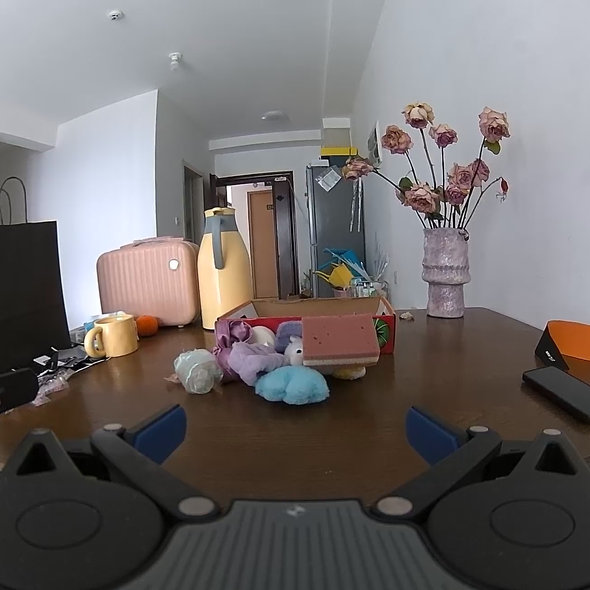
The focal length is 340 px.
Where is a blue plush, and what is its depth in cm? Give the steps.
Position in the image: (297, 385)
Edges: (255, 385), (327, 385)
Size in pixels = 327 - 255 = 72 px
True size ≈ 9.3 cm
Distance from the camera = focal length · true size / size in pixels = 340 · 9.3 / 72 = 43.9 cm
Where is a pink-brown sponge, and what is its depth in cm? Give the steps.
Position in the image: (337, 341)
Edges: (303, 342), (377, 339)
Size in pixels = √((377 - 303)² + (342 - 339)²) = 74 px
True size ≈ 9.9 cm
Distance from the camera = focal length · true size / size in pixels = 340 · 9.9 / 74 = 45.5 cm
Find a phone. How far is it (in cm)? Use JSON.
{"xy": [582, 400], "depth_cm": 30.8}
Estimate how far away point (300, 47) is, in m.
2.132
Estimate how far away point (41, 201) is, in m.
2.846
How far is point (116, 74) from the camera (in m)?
2.093
